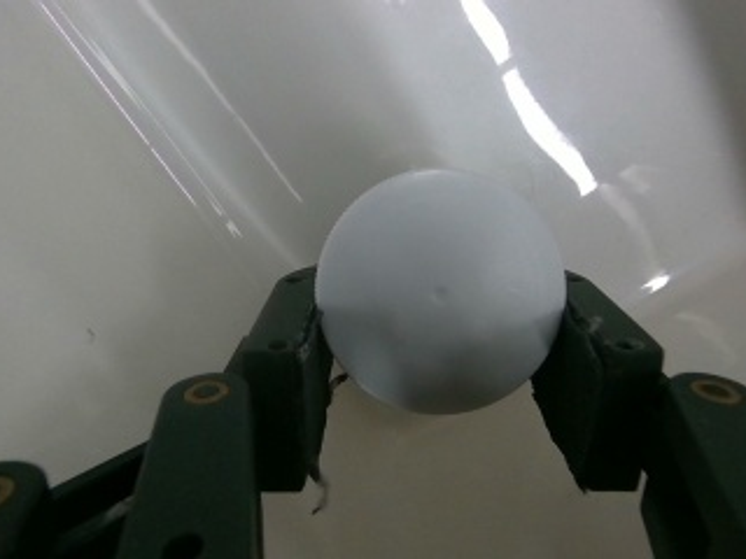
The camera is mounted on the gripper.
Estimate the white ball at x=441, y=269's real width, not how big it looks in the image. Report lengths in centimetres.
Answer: 4.2
